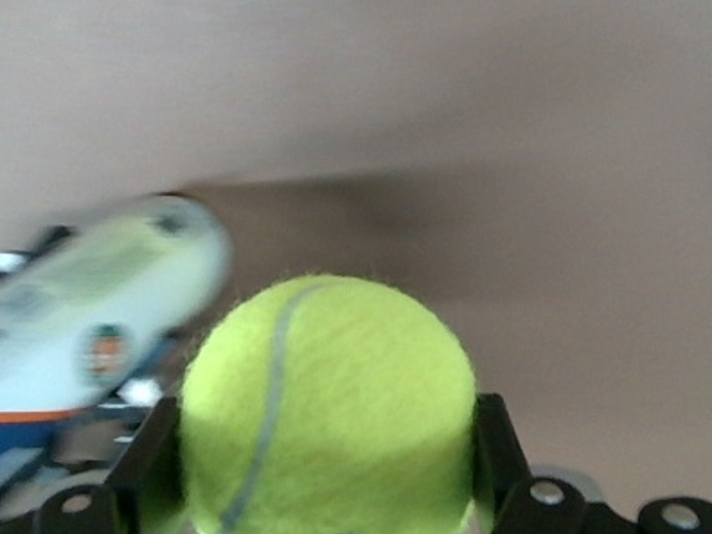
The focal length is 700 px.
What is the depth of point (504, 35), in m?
0.32
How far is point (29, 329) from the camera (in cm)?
28.5
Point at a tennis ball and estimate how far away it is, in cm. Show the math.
Location: (329, 392)
Edges: (182, 436), (470, 436)
Span in the image = 470 − 182 = 288 px
True span ≈ 5.8 cm
Depth = focal length × true span / span in the image = 700 × 5.8 / 288 = 14.1 cm
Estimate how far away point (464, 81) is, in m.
0.34
